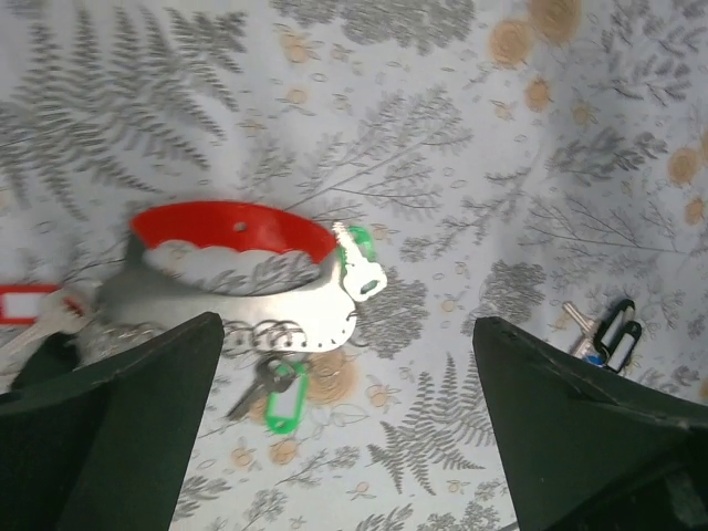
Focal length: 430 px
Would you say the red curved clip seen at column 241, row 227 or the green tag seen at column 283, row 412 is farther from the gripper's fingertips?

the green tag

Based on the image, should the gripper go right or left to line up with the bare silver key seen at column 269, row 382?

left

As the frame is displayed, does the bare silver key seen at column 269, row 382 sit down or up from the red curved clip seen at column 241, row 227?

down

